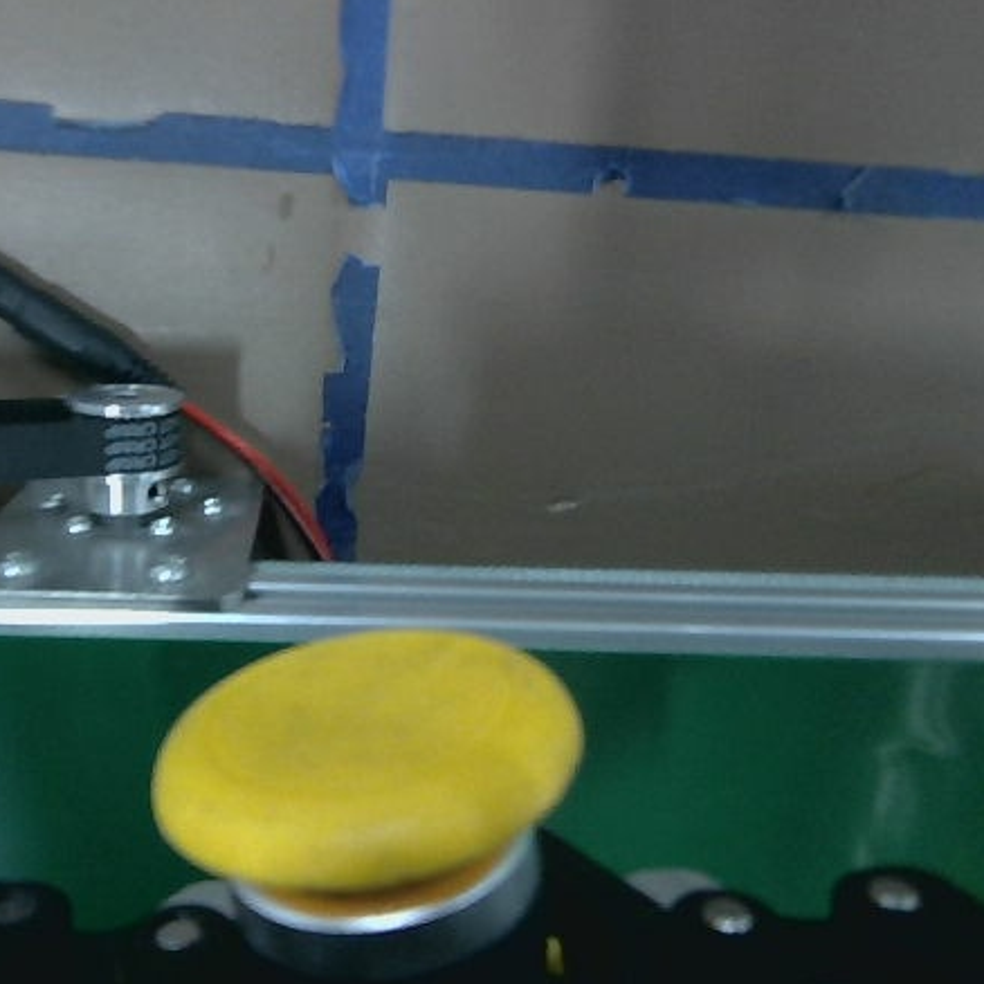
The yellow-capped button — how long is it?
2.0 in.
